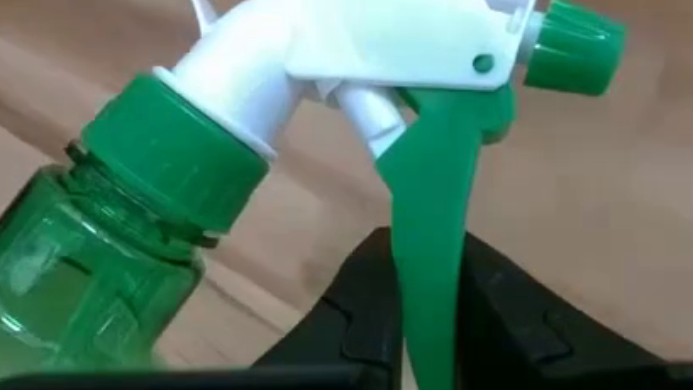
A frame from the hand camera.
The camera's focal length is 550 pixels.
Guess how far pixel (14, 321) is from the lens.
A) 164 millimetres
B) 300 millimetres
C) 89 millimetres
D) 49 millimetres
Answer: C)
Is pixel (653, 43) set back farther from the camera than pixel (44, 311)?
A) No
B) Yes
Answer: B)
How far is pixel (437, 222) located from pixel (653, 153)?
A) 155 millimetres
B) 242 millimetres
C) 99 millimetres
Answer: C)
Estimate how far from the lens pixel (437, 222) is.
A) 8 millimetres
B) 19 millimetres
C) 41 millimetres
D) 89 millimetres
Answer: D)
